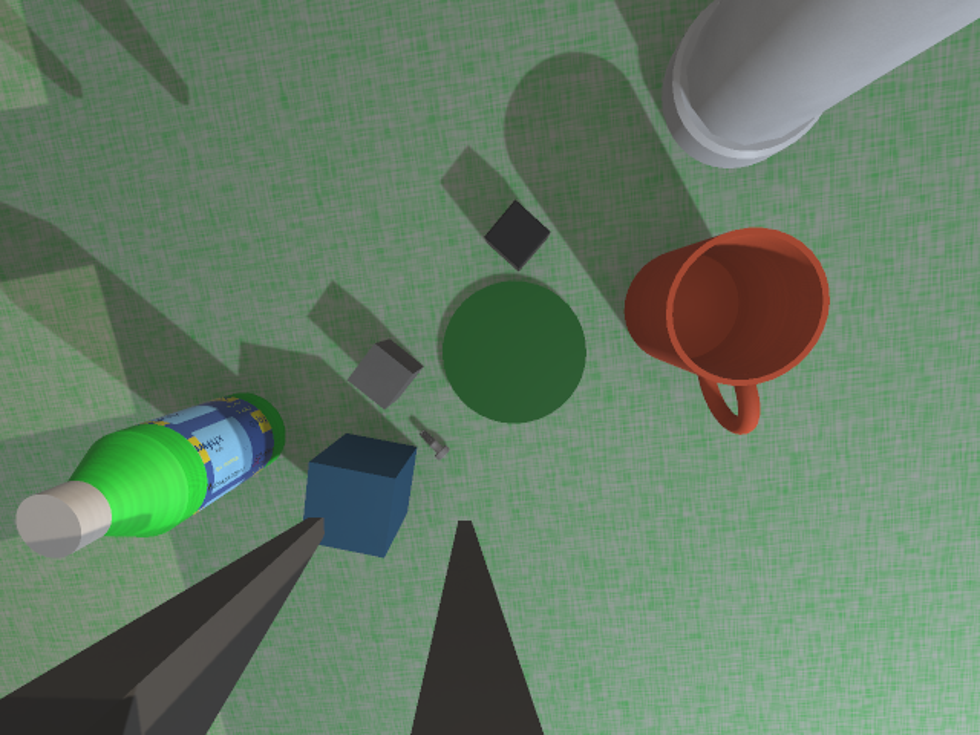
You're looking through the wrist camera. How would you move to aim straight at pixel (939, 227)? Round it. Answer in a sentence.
To line the gripper up with pixel (939, 227), it should move 12 in right and 5 in up.

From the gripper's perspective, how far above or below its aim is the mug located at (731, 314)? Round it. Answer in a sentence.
On the wrist cam picture, the mug located at (731, 314) is away from where the fingers aim, vertically, by 3 in up.

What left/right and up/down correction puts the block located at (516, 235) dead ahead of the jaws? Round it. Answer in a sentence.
Before approaching the block located at (516, 235), the arm must first move 2 in right and 5 in up.

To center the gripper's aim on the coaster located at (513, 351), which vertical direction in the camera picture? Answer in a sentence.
In my own camera frame, to point at the coaster located at (513, 351) I have to go up.

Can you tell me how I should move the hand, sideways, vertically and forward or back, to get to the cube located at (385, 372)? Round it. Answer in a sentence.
Expressed in the hand's own frame, the displacement to the cube located at (385, 372) is 1 in left, 2 in up and 4 in forward.

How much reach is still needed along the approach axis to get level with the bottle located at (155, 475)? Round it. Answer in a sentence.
To be level with the bottle located at (155, 475), the gripper must still advance 2 in.

